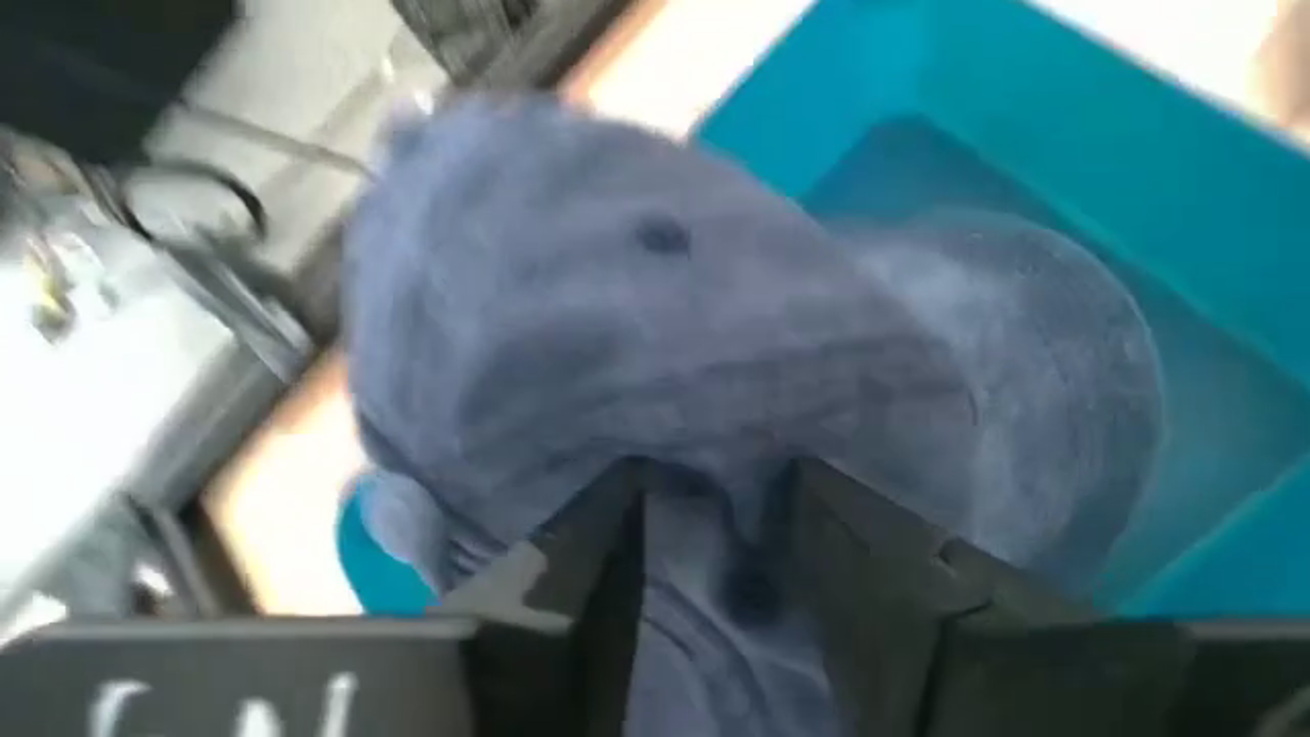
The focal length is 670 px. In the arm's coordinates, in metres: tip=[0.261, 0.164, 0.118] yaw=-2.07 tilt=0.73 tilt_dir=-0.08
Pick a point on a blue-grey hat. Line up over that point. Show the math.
Blue-grey hat: at (656, 308)
Where the gripper would land: (721, 490)
Error right in the image: about -0.005 m
Error up in the image: about 0.026 m
Image right, in the arm's axes = (cos(yaw), sin(yaw)) = (cos(-2.07), sin(-2.07)) = (-0.479, -0.878)
Image up, in the arm's axes = (-sin(yaw), cos(yaw)) = (0.878, -0.479)
Move = error right * image right + error up * image up = -0.005 * (-0.479, -0.878) + 0.026 * (0.878, -0.479) = (0.025, -0.008) m
New position = tip + move = (0.261, 0.164) + (0.025, -0.008) = (0.286, 0.156) m
Distance to move = sqrt(0.025^2 + (-0.008)^2) = 0.026 m
Already lined up (within 0.02 m)? 0.026 >= 0.02, so no
